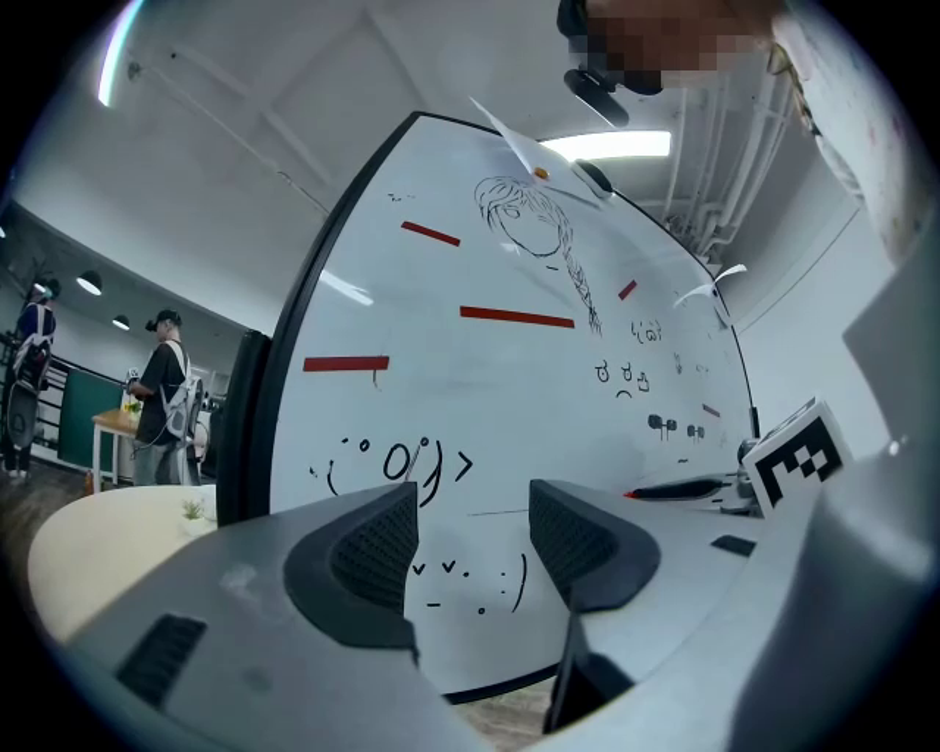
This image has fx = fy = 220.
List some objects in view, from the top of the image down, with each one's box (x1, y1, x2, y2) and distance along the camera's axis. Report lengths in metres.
- whiteboard: [270, 116, 751, 693], 0.188 m
- ceiling light: [319, 270, 373, 306], 0.166 m
- red tape strip: [304, 357, 389, 373], 0.143 m

